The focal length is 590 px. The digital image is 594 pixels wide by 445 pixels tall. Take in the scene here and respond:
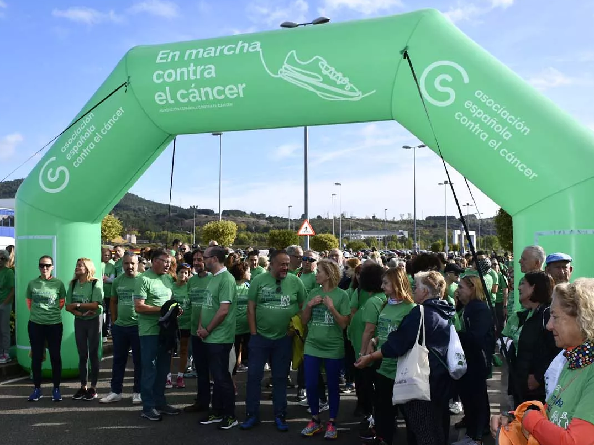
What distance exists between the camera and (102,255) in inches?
469

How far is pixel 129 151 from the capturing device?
7.67m

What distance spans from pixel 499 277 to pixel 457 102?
18.5 feet

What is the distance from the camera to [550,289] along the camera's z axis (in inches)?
169

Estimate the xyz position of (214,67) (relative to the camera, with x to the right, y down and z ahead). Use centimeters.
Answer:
(-99, -184, 703)

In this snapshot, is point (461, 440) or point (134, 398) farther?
point (134, 398)

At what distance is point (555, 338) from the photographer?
8.54ft

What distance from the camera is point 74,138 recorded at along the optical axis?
7805 mm

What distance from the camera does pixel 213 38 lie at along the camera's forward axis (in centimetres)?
726

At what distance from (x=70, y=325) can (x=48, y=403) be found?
1.31m

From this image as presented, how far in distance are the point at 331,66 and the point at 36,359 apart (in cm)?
501

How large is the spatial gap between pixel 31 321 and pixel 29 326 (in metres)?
0.07

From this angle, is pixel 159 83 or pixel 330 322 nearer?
pixel 330 322

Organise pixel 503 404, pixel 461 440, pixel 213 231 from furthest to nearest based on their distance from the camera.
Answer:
1. pixel 213 231
2. pixel 461 440
3. pixel 503 404

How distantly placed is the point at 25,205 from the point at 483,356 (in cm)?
627

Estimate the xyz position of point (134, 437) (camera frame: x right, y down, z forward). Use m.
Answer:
(-1.61, 2.14, 5.78)

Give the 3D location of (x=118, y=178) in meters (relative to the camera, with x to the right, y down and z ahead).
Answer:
(-2.38, -0.59, 7.83)

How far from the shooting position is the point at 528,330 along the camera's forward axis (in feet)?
13.9

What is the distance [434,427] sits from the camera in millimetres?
4624

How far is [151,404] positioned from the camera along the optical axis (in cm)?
648

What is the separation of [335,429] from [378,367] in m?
0.96

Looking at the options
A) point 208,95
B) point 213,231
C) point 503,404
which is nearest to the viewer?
point 503,404
